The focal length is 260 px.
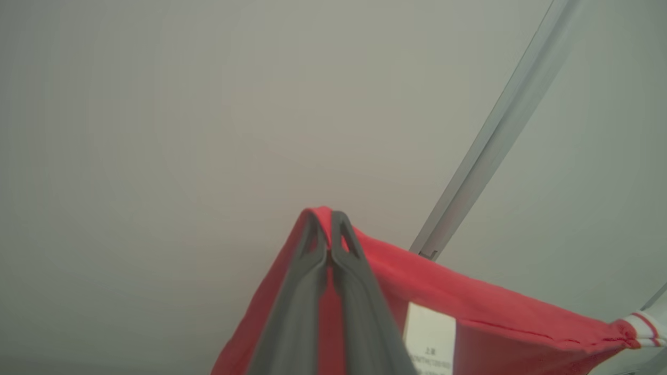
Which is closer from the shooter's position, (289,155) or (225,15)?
(225,15)

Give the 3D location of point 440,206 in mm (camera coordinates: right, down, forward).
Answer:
(186, 33, 448)

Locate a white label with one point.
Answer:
[430,337]

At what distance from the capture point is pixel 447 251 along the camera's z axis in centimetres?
50.1

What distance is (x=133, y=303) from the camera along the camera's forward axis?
0.34m

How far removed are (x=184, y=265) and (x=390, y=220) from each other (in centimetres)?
31.0

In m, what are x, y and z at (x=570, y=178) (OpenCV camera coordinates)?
(0.471, -0.018, 0.502)

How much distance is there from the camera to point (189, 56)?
0.835 ft

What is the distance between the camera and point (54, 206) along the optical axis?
0.27m

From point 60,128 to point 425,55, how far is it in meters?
0.40

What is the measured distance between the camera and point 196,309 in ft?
1.24

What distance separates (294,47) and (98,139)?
8.70 inches

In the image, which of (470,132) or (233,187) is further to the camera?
(470,132)

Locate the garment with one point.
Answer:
[471, 316]

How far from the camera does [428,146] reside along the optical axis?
0.39 meters

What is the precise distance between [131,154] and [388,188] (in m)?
0.32

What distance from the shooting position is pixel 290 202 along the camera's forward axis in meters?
0.35

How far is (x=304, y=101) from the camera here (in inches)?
12.06

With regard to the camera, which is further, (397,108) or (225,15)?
(397,108)
